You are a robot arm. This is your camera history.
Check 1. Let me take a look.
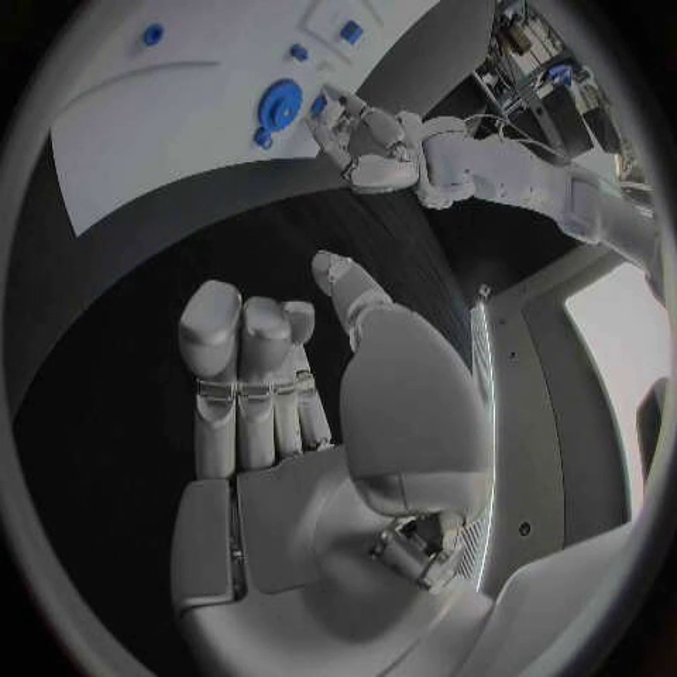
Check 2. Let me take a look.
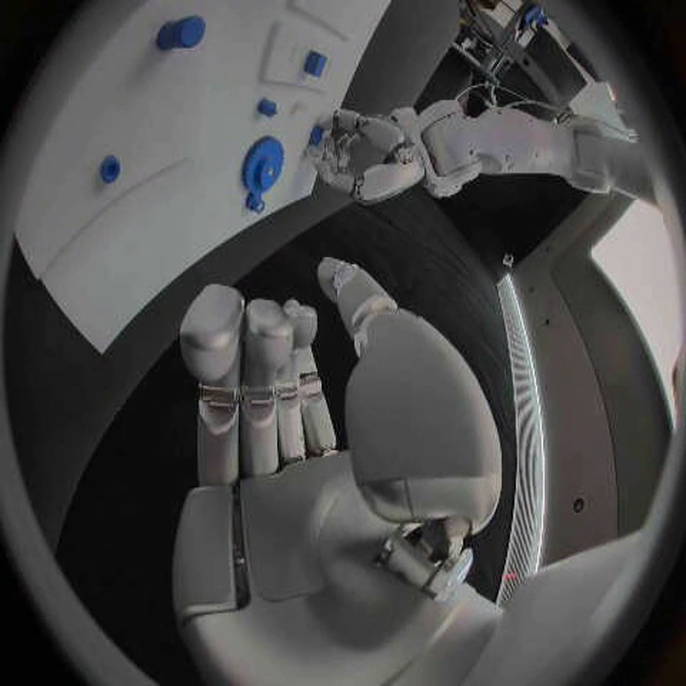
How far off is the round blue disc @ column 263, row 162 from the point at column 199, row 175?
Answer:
roughly 75 millimeters
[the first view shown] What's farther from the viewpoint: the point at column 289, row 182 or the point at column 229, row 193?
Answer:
the point at column 289, row 182
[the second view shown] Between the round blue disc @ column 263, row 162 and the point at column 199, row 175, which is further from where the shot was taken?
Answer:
the round blue disc @ column 263, row 162
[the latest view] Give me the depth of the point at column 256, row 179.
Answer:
roughly 183 millimeters
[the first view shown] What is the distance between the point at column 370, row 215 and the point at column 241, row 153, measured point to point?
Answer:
roughly 1209 millimeters
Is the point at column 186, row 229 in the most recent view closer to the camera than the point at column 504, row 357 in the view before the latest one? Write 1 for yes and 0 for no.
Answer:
1
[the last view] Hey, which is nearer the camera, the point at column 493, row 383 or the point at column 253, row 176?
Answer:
the point at column 253, row 176
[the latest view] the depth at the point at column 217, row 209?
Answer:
roughly 178 millimeters
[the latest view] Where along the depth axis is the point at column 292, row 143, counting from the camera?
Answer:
roughly 205 millimeters
